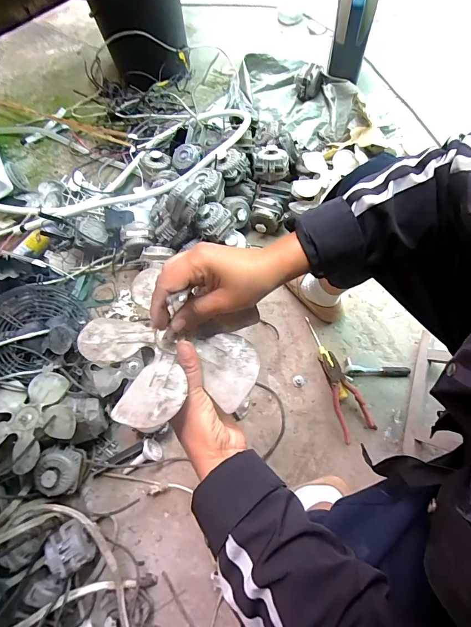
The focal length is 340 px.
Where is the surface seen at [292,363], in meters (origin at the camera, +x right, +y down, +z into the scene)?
(0.140, 0.115, 0.819)

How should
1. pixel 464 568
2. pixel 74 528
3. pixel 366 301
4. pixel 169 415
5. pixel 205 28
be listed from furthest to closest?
pixel 205 28
pixel 366 301
pixel 74 528
pixel 169 415
pixel 464 568

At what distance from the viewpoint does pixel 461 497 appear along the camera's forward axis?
27.5 cm

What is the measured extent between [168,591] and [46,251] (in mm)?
808

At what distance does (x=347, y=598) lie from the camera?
264mm

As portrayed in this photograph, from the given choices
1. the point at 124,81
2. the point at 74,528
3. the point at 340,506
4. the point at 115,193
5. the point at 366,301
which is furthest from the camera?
the point at 124,81

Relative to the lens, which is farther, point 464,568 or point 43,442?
point 43,442

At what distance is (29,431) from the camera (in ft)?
2.298

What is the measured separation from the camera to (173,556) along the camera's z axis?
72.3 cm

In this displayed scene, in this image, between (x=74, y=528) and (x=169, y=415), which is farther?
(x=74, y=528)

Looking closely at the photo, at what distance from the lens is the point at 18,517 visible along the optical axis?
0.664 m

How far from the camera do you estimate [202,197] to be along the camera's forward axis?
779 mm

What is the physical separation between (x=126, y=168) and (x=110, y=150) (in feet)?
0.306

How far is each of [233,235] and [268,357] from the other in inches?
12.22

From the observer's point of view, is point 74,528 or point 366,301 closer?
point 74,528

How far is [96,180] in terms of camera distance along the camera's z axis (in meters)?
1.019

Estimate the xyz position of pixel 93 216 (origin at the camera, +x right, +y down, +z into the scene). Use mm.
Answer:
(-387, -271, 954)

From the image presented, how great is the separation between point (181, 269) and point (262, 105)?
0.945 metres

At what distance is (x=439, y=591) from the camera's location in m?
0.195

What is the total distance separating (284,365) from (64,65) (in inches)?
51.60

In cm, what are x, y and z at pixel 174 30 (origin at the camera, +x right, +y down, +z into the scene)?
(-18.6, -87.4, 101.3)

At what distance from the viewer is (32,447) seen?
69.1 cm

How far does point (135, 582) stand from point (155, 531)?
82mm
